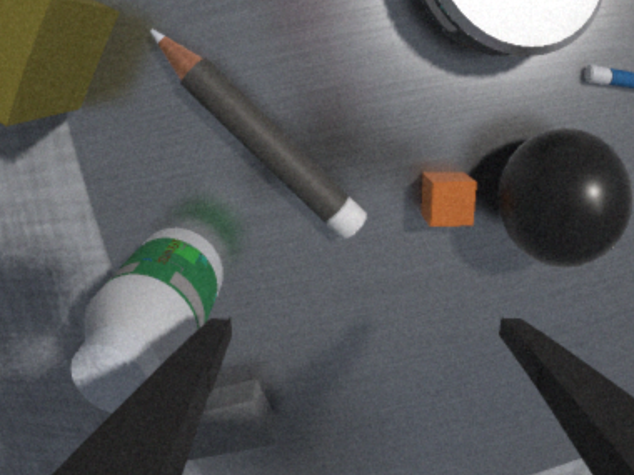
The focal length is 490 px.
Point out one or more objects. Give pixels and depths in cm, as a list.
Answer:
- ball [566,197]: 17.5 cm
- marker [264,139]: 21.0 cm
- block [447,199]: 21.4 cm
- bottle [145,314]: 17.1 cm

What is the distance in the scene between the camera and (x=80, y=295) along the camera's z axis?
0.26 m

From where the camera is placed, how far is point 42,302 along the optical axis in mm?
260

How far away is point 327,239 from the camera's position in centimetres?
24.2

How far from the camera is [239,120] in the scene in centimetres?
20.7

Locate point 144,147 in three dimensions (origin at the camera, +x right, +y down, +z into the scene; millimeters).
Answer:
(-84, -43, 227)

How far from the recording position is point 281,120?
223 millimetres

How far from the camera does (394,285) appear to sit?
0.823ft

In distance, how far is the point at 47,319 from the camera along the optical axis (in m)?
0.26

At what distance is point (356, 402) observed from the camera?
27.7cm

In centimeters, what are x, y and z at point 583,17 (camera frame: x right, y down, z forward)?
(11.2, -9.1, 17.2)
